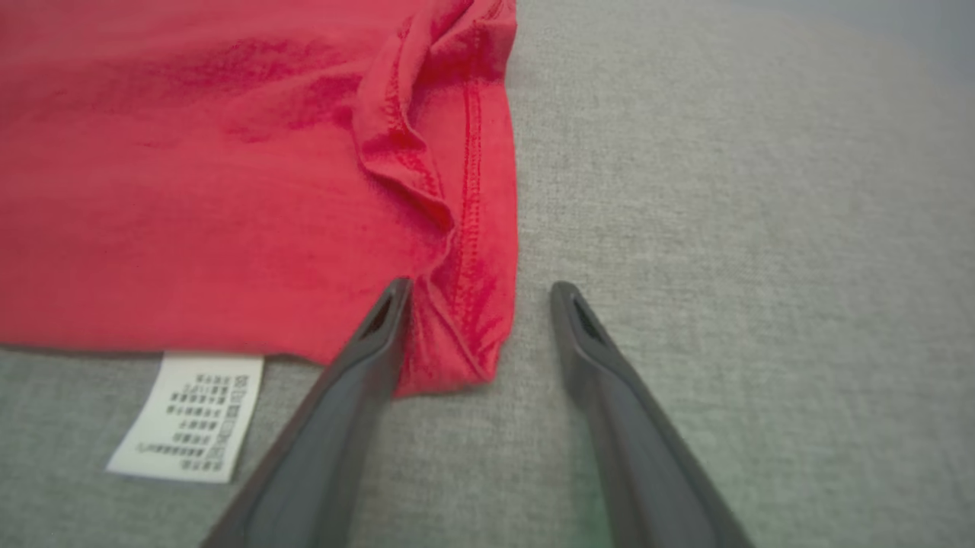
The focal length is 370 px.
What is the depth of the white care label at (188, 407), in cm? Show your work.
Actual size ~ 3.1 cm
Edge pixels: (168, 479), (204, 353)
Size in the image = sqrt((204 - 168)**2 + (479 - 353)**2) = 131 px
Depth = focal length * actual size / size in the image = 370 * 3.1 / 131 = 8.8 cm
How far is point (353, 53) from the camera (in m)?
0.15
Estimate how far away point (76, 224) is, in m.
0.11
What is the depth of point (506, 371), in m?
0.09
